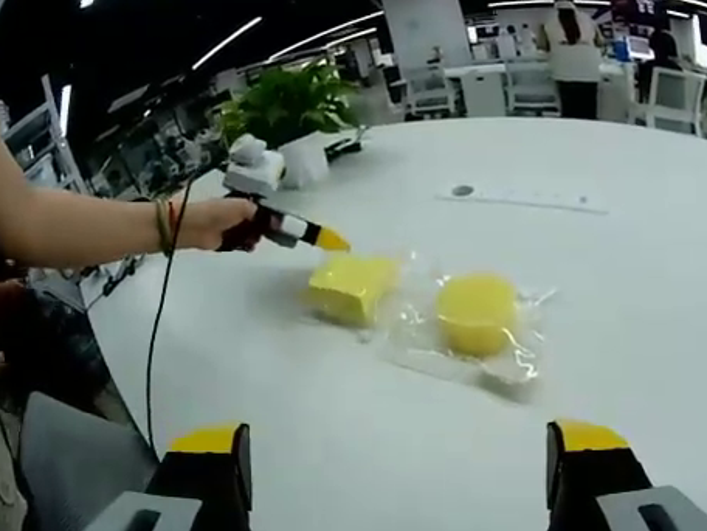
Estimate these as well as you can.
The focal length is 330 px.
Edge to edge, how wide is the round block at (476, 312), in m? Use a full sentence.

From the image, the width of the round block at (476, 312) is estimated at 0.072 m.

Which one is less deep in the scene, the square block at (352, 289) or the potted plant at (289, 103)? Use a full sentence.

Measured from the camera, the closer of the square block at (352, 289) and the potted plant at (289, 103) is the square block.

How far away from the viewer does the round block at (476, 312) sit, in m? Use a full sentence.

In this image, the depth of the round block at (476, 312) is roughly 0.286 m.

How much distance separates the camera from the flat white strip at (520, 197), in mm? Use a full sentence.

The camera sees the flat white strip at (520, 197) at a depth of 501 mm.

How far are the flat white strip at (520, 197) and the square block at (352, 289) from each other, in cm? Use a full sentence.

The straight-line distance between the flat white strip at (520, 197) and the square block at (352, 289) is 32.7 cm.

